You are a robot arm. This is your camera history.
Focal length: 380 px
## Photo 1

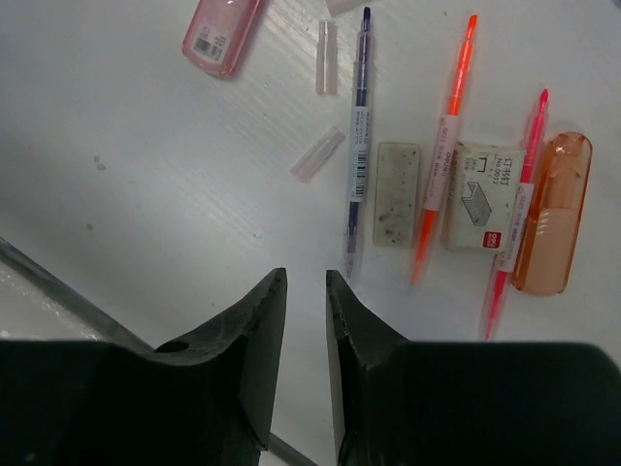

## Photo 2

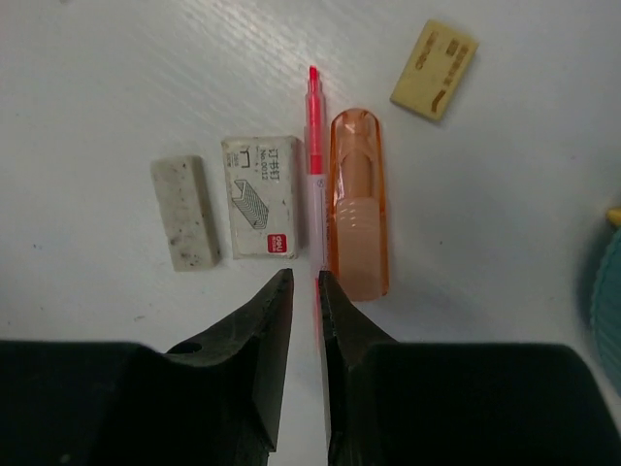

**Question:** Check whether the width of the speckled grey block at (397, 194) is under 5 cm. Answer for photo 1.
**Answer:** Yes

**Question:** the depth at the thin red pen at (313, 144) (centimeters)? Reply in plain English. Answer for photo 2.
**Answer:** Its depth is about 16.6 cm.

